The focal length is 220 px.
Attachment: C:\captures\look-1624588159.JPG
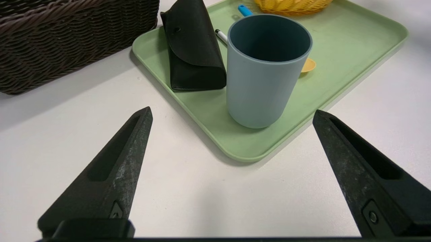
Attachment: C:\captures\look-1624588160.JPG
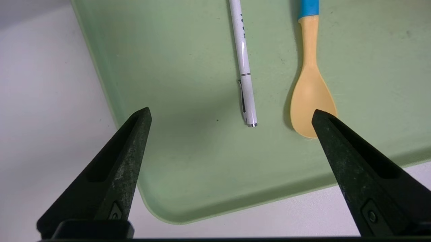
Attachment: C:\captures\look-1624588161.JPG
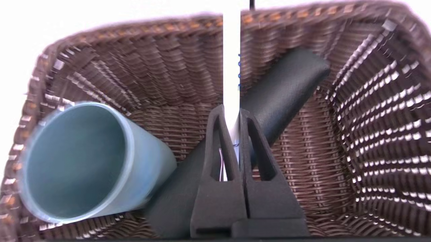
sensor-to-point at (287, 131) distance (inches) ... 9.3
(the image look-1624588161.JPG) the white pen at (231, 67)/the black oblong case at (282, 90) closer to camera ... white pen
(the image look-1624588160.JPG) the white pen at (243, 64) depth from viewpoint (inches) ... 7.5
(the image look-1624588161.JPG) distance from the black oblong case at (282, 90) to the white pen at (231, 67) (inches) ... 3.1
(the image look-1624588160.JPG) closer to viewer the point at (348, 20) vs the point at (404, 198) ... point at (404, 198)
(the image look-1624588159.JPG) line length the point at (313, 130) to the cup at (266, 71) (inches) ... 5.0
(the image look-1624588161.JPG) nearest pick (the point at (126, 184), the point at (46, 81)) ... point at (126, 184)
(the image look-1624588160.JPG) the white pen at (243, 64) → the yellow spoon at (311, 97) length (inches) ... 2.7
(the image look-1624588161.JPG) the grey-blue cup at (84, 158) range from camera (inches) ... 6.7
